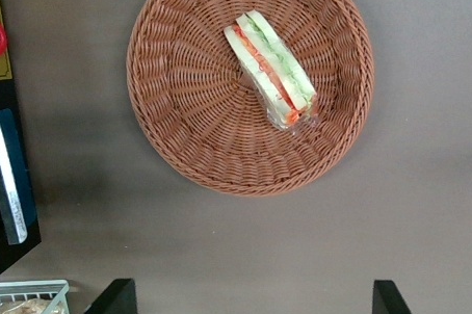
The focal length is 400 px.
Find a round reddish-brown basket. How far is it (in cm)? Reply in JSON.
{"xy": [181, 111], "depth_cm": 53.1}
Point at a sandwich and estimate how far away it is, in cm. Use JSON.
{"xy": [271, 70], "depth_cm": 43.3}
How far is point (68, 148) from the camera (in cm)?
55.5
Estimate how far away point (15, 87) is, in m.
0.516
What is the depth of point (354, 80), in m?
0.489
